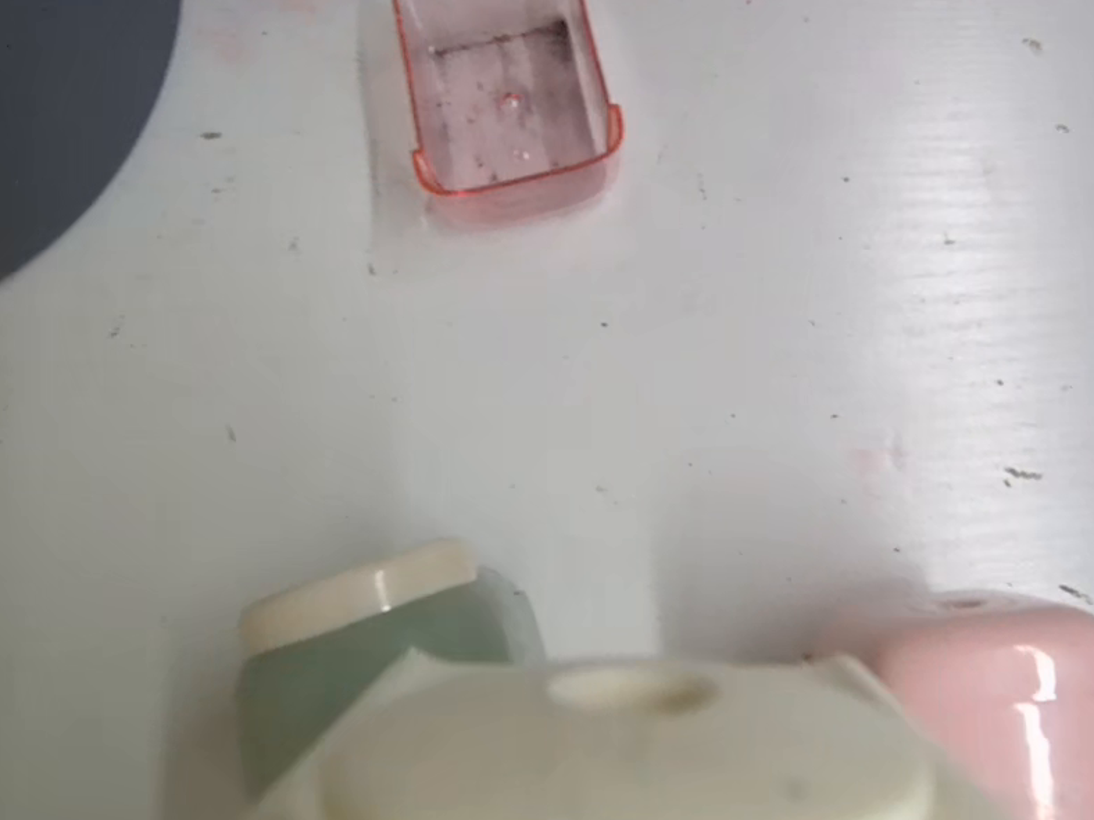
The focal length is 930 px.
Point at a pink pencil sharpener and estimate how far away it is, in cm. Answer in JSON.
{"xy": [519, 126], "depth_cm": 27.3}
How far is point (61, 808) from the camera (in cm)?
23.9
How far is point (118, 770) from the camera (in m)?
0.241
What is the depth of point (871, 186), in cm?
27.3
